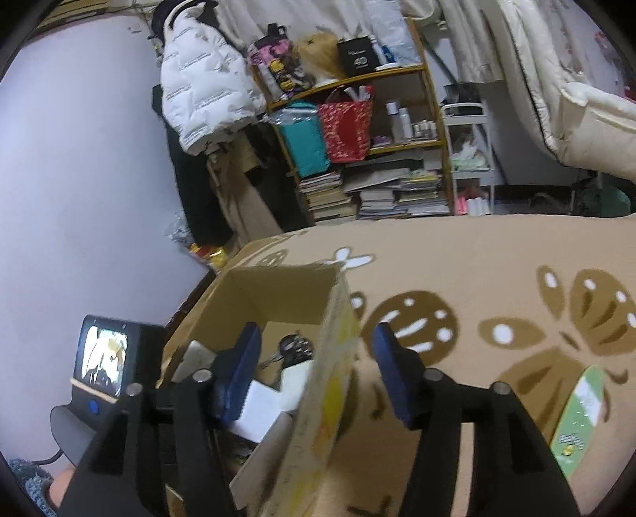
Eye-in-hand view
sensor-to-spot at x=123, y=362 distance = 11.7 cm
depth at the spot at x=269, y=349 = 31.1 cm
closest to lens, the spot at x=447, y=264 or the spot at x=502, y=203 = The spot at x=447, y=264
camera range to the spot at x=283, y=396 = 21.8 cm
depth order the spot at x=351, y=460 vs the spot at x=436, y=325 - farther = The spot at x=436, y=325
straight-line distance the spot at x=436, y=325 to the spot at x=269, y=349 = 21.8 cm
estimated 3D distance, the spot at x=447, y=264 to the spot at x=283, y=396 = 29.1 cm
